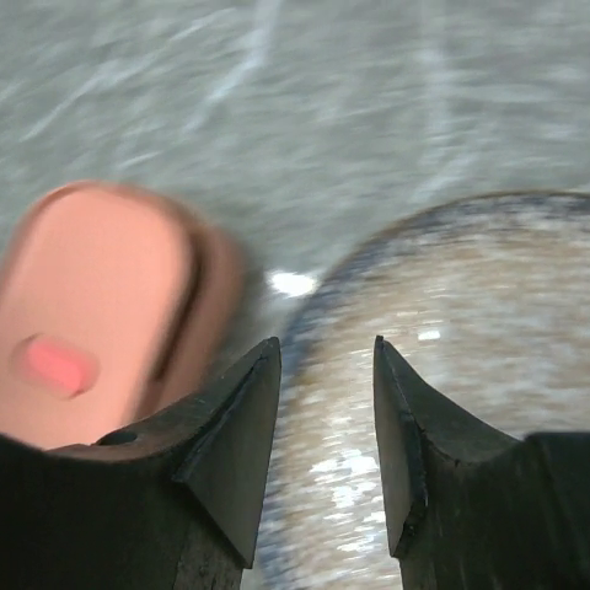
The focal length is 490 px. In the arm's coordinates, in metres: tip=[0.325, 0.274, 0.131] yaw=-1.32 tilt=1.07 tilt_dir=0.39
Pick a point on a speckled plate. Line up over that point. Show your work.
Speckled plate: at (554, 310)
Where the gripper would land: (385, 363)
Error right in the image ~ 0.085 m
Error up in the image ~ 0.027 m
Image right, in the arm's axes = (cos(yaw), sin(yaw)) = (cos(-1.32), sin(-1.32)) = (0.248, -0.969)
Image up, in the arm's axes = (-sin(yaw), cos(yaw)) = (0.969, 0.248)
Move = error right * image right + error up * image up = 0.085 * (0.248, -0.969) + 0.027 * (0.969, 0.248) = (0.047, -0.076) m
Target = tip + move = (0.325, 0.274) + (0.047, -0.076) = (0.372, 0.198) m
Length of the move = sqrt(0.047**2 + (-0.076)**2) = 0.089 m
Lined up before moving (within 0.02 m)? 0.089 >= 0.02, so no
